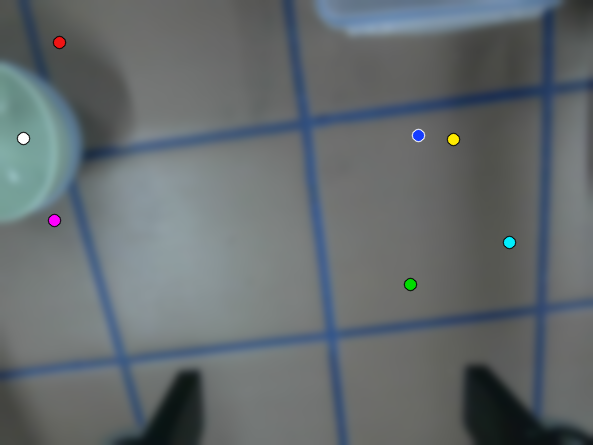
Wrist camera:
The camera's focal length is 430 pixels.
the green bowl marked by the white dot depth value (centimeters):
42.0
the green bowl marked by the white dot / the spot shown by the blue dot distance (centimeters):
38.9
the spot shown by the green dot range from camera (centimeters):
47.5
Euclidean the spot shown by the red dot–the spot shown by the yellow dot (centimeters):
39.3
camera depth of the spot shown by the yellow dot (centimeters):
43.1
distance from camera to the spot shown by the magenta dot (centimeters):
45.7
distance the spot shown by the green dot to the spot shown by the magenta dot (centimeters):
39.0
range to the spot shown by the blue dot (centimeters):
43.0
